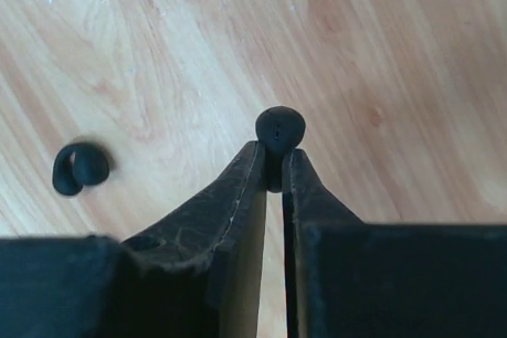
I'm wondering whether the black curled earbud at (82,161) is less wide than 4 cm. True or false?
true

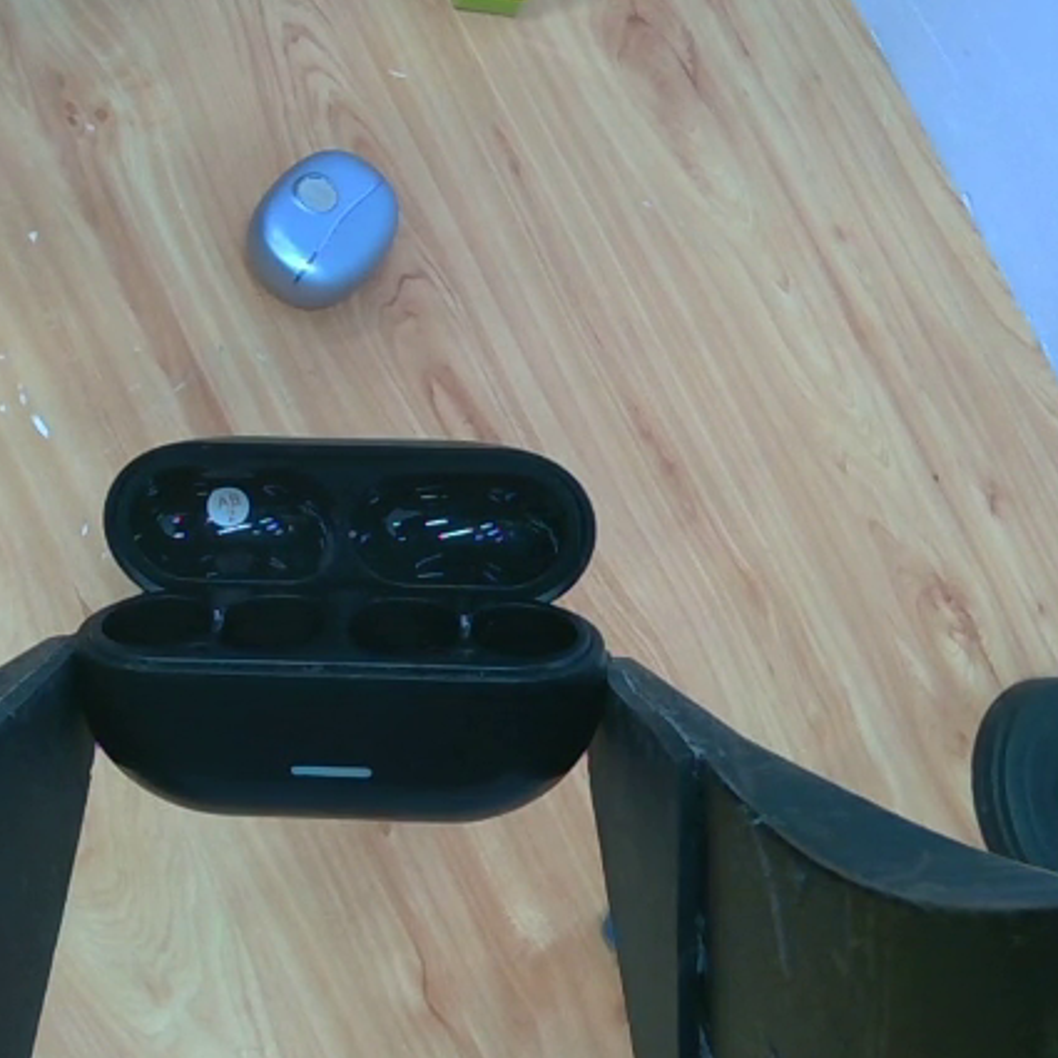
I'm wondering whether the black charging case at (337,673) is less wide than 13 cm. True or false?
true

